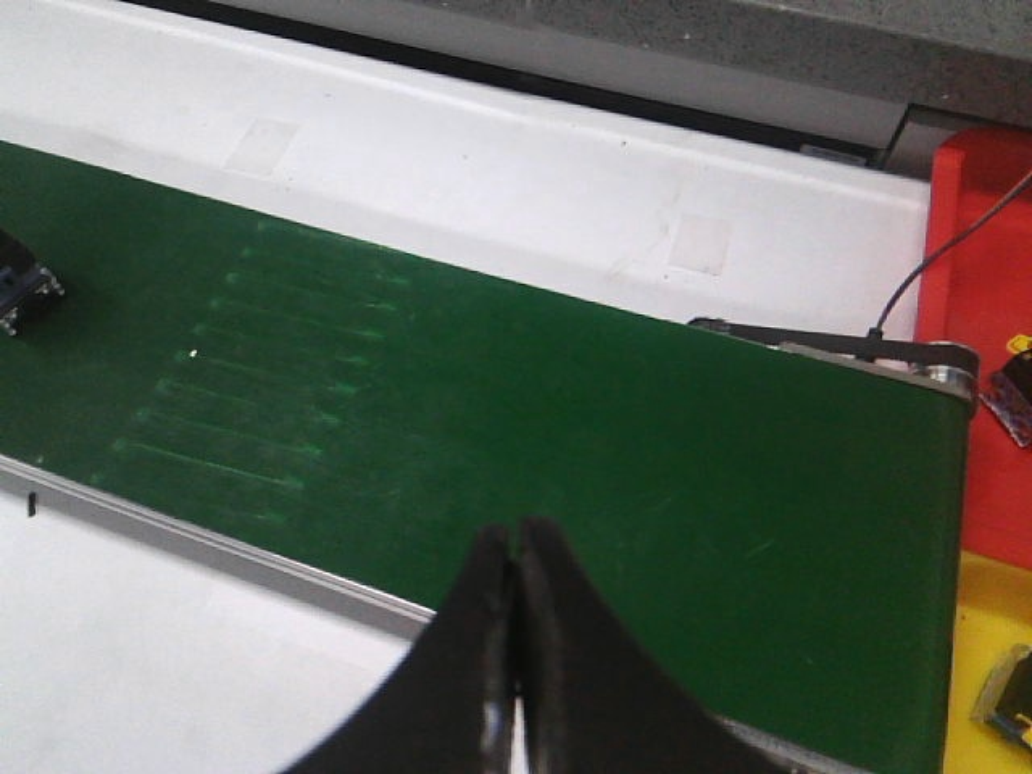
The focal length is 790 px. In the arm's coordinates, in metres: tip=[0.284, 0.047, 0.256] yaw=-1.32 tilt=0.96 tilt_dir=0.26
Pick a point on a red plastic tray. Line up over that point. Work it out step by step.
Red plastic tray: pixel (976, 294)
Going straight down, the gripper lands at: (538, 764)
Offset right in the image: about 0.237 m
Offset up in the image: about 0.228 m
Image right, in the arm's axes = (cos(yaw), sin(yaw)) = (cos(-1.32), sin(-1.32)) = (0.248, -0.969)
Image up, in the arm's axes = (-sin(yaw), cos(yaw)) = (0.969, 0.248)
Move = offset right * image right + offset up * image up = 0.237 * (0.248, -0.969) + 0.228 * (0.969, 0.248) = (0.280, -0.173) m
Target = tip + move = (0.284, 0.047) + (0.280, -0.173) = (0.564, -0.126) m
Length of the move = sqrt(0.280^2 + (-0.173)^2) = 0.329 m
Lined up to begin with (within 0.02 m)? 0.329 >= 0.02, so no
